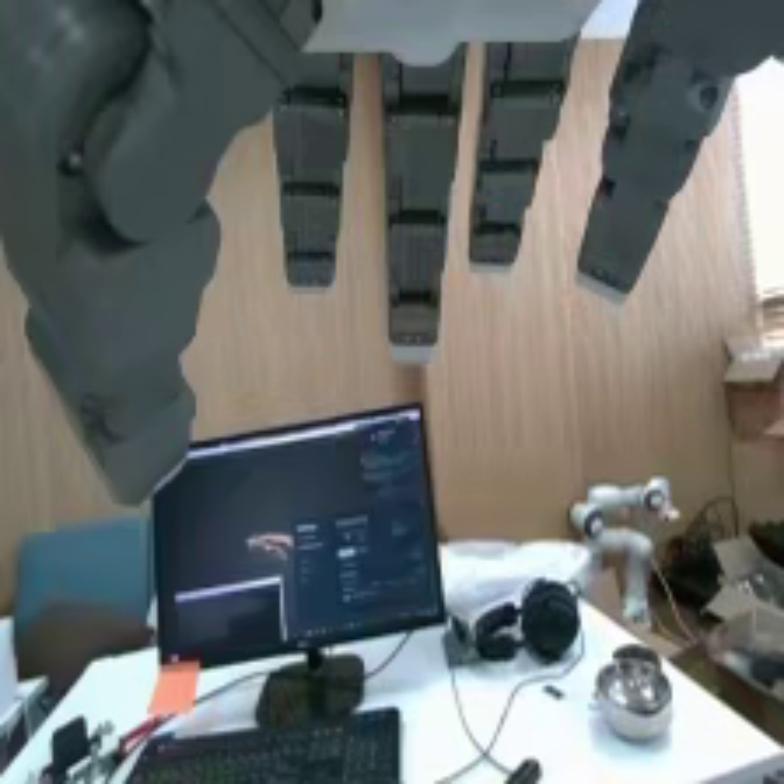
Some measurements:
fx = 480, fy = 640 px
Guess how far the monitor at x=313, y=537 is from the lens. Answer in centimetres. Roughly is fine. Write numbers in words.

ninety-four centimetres

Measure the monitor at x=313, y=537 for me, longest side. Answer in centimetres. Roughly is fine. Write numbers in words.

fifty-five centimetres

